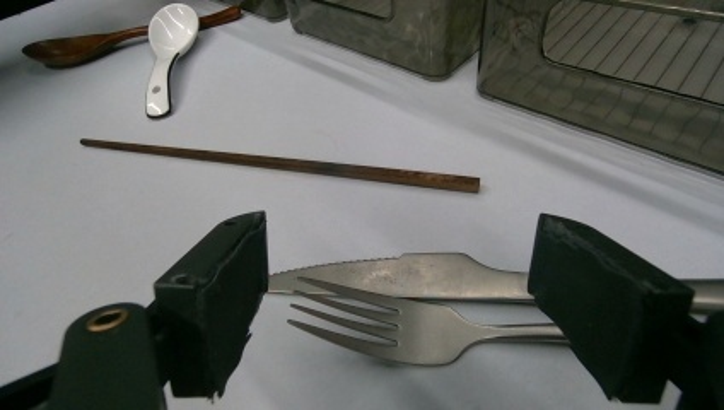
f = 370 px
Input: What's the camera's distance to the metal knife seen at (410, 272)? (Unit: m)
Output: 0.149m
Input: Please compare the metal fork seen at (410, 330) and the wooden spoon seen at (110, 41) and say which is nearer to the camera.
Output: the metal fork
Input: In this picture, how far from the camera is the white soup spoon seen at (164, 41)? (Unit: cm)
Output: 29.8cm
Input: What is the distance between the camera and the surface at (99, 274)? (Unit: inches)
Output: 6.8in
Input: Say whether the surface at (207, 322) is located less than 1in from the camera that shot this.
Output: no
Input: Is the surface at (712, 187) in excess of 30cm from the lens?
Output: no
